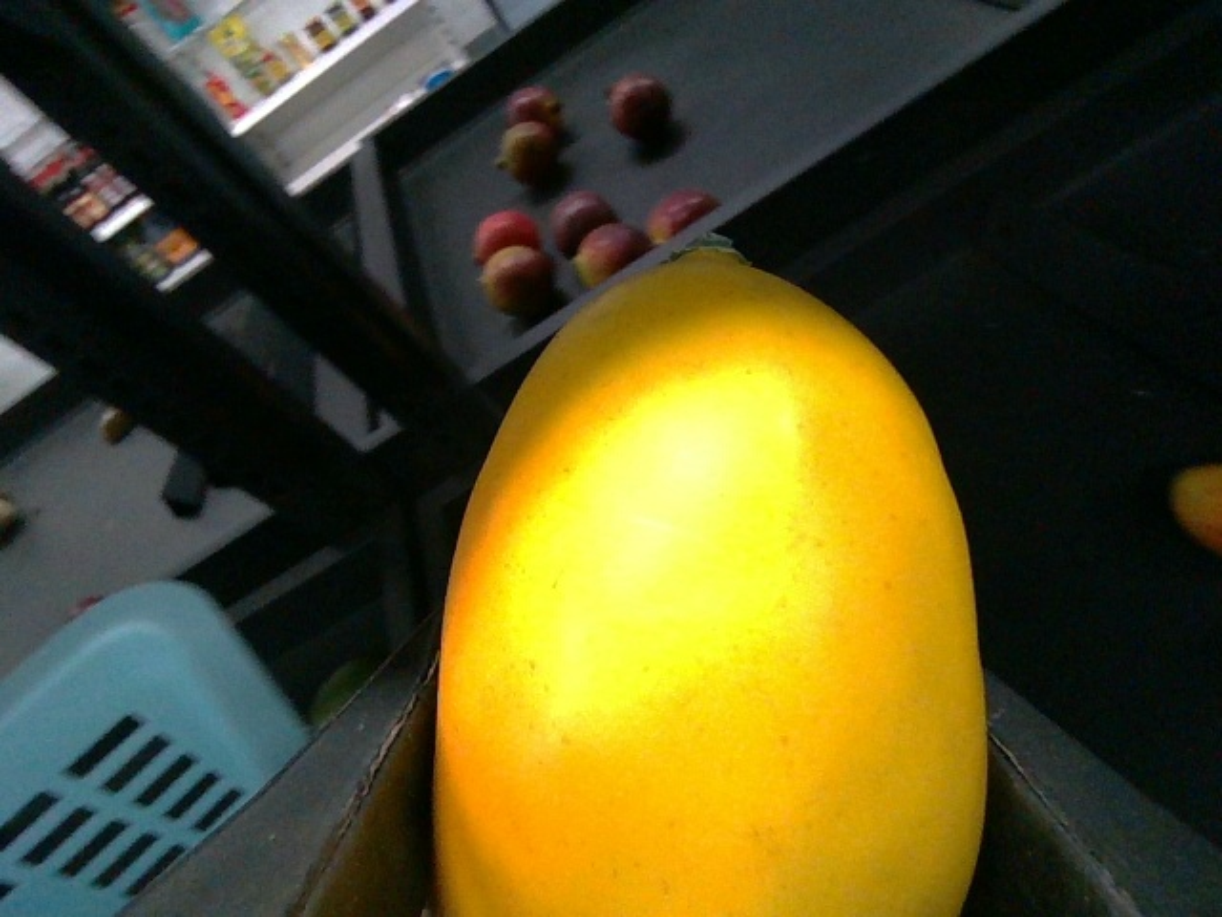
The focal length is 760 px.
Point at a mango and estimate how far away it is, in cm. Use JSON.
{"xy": [707, 574], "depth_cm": 6.2}
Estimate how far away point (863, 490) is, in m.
0.065
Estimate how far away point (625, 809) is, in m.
0.060
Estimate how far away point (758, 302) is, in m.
0.074
